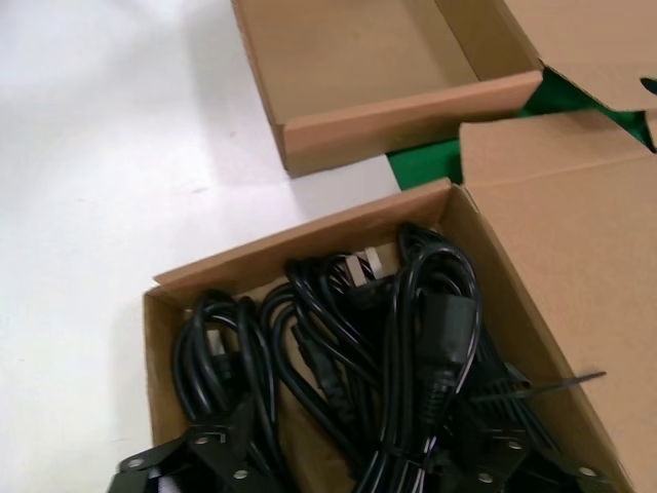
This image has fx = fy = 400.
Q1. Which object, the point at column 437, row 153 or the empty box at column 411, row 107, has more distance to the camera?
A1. point at column 437, row 153

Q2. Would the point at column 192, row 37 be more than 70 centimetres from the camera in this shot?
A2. no

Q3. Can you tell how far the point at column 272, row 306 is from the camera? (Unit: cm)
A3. 25.0

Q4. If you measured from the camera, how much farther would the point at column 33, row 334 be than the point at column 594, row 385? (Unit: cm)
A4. 7.5

